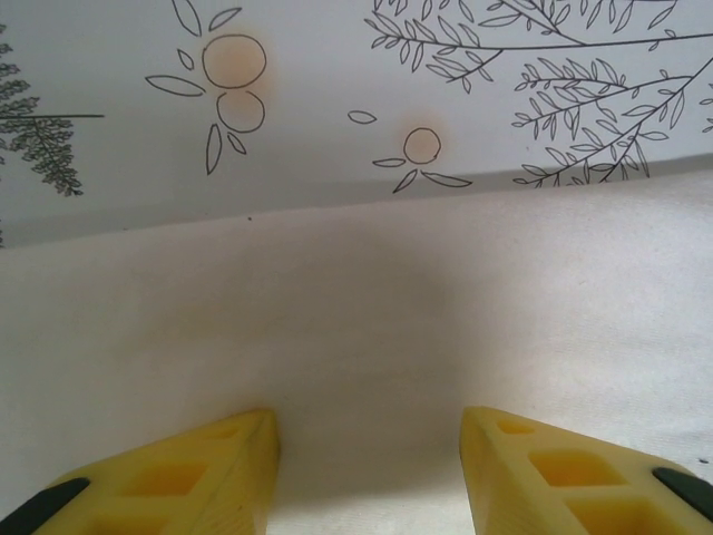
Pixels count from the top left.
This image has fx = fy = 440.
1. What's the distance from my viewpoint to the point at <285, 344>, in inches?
It's about 3.7 inches away.
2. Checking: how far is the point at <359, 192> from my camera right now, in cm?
Approximately 9.4 centimetres.
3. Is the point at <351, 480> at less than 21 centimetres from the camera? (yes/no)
Yes
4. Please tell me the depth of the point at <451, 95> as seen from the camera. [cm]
It's about 9.6 centimetres away.
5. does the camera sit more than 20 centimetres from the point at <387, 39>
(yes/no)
No
